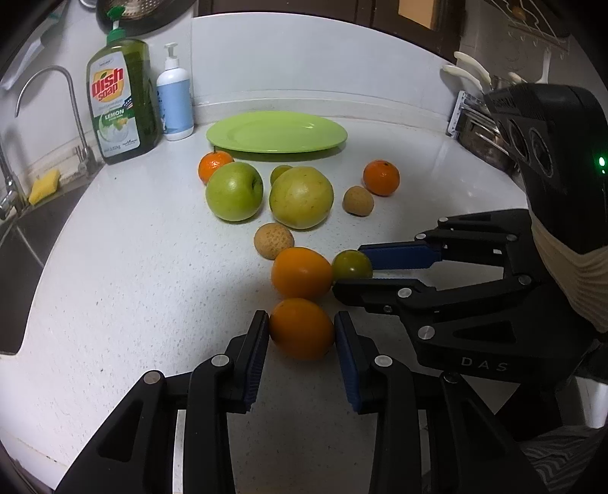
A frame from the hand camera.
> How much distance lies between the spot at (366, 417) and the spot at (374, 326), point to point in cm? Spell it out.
Six centimetres.
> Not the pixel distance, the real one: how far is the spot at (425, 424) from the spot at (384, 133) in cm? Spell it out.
Fifty centimetres.
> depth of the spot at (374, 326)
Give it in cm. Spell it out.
Fourteen centimetres.
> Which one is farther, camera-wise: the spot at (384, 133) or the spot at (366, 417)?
The spot at (384, 133).
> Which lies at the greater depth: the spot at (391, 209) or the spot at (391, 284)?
The spot at (391, 209).
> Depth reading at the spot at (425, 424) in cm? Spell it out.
Ten centimetres.
